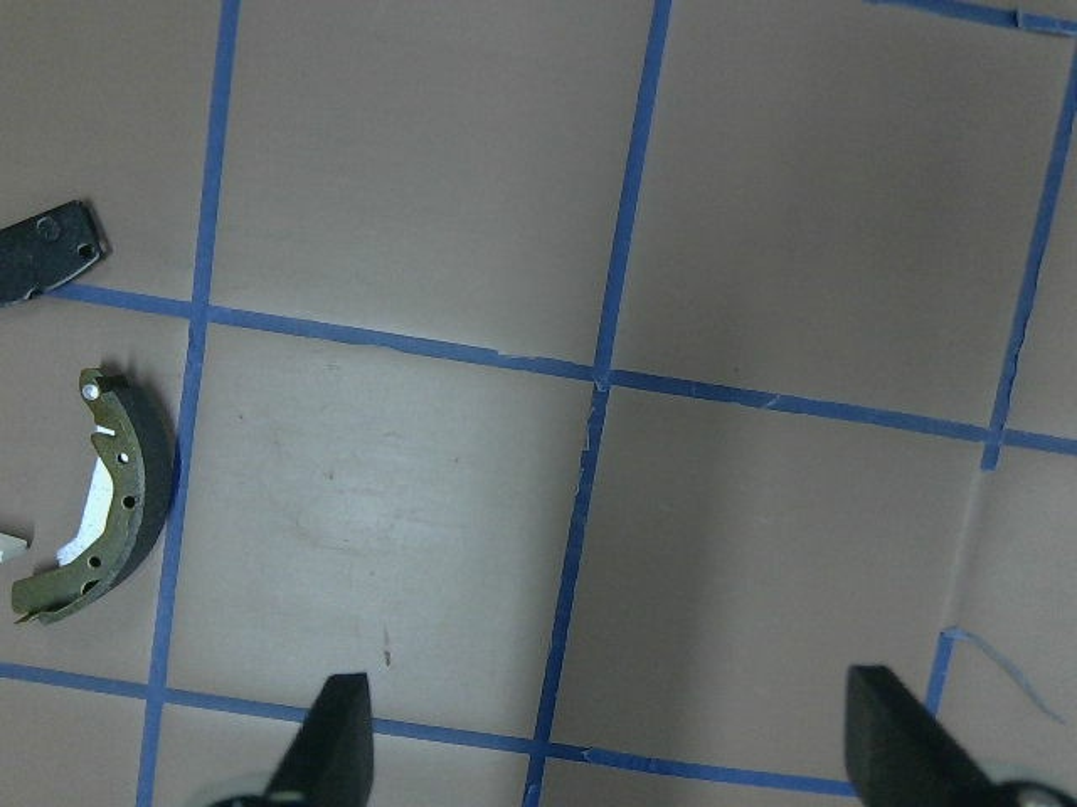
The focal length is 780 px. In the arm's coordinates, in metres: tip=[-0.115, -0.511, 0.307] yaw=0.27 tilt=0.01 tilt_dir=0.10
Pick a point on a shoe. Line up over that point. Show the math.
Shoe: pixel (148, 478)
Where the gripper would land: (556, 446)
Offset right in the picture ≈ -0.234 m
Offset up in the picture ≈ -0.012 m
Picture right, in the arm's axes = (cos(yaw), sin(yaw)) = (cos(0.27), sin(0.27)) = (0.964, 0.267)
Picture up, in the arm's axes = (-sin(yaw), cos(yaw)) = (-0.267, 0.964)
Move = offset right × picture right + offset up × picture up = -0.234 × (0.964, 0.267) + (-0.012) × (-0.267, 0.964) = (-0.222, -0.074) m
Goal = tip + move = (-0.115, -0.511) + (-0.222, -0.074) = (-0.337, -0.585) m
Length of the move = √((-0.222)² + (-0.074)²) = 0.234 m
Already lined up (within 0.02 m)? 0.234 ≥ 0.02, so no
